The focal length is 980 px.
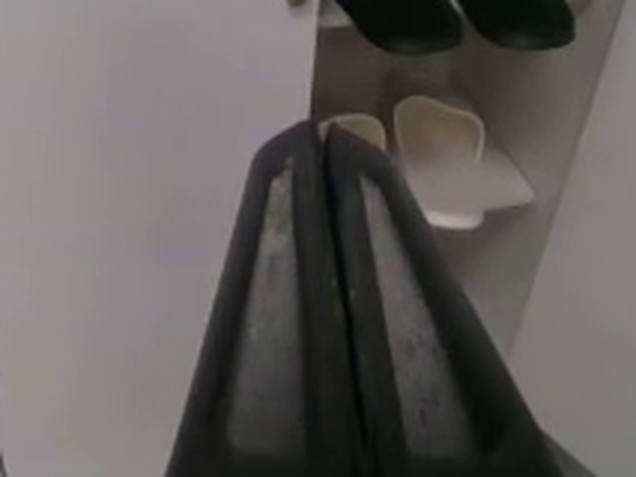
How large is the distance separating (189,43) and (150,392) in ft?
0.977

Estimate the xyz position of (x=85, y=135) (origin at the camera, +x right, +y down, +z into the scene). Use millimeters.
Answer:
(-128, -56, 524)

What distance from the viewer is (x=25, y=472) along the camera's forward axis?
0.720m

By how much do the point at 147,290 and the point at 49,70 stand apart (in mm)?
188

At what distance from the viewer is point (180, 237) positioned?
1.986 feet

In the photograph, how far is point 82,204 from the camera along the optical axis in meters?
0.558

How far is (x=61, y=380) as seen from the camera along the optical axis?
662 mm

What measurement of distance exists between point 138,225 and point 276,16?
157mm

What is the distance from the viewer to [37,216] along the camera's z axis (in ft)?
1.808

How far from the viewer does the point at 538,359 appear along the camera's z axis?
82.5 centimetres

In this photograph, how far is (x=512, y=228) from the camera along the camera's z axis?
83.1cm

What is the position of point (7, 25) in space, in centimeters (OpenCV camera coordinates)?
(-15.2, -10.4, 46.1)

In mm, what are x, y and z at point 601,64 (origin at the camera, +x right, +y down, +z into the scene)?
(187, -117, 663)

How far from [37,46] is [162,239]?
165 millimetres

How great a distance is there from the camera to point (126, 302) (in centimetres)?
63.0

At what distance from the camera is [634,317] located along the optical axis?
72.0cm
